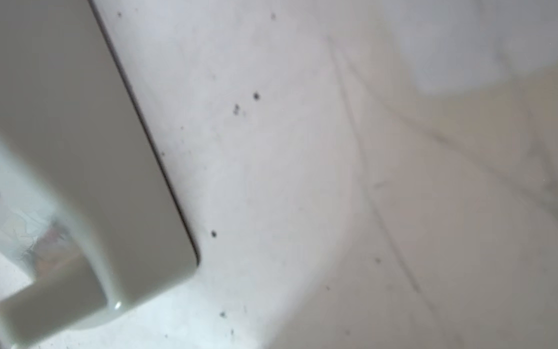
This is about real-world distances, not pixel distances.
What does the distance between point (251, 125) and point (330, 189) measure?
21mm

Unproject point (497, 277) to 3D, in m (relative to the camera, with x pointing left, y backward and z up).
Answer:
(-0.036, -0.055, -0.016)

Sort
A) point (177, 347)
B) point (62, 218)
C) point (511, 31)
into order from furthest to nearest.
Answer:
point (177, 347), point (62, 218), point (511, 31)

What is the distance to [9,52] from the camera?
6.9cm

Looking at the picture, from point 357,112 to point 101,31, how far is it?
68 mm

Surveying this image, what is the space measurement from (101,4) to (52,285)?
0.063 m

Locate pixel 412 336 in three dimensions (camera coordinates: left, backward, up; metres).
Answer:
(-0.026, -0.065, -0.030)

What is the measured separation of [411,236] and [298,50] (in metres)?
0.038

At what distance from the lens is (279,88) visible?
2.63 inches

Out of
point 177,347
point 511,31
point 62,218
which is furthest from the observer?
point 177,347

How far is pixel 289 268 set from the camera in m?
0.076

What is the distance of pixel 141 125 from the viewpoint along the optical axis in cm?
8.5

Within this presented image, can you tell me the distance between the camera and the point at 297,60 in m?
0.064

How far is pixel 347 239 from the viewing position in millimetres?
68

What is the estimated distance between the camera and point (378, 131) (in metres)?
0.060

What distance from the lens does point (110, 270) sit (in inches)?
2.85

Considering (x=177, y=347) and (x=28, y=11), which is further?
(x=177, y=347)

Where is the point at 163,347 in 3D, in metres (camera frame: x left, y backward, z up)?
(0.042, -0.115, -0.059)

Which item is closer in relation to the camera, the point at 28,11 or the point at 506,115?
the point at 506,115

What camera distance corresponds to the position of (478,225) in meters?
0.055

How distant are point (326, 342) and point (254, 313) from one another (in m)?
0.020

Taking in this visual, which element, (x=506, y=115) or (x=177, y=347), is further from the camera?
(x=177, y=347)

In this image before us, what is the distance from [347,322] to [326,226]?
0.070 ft
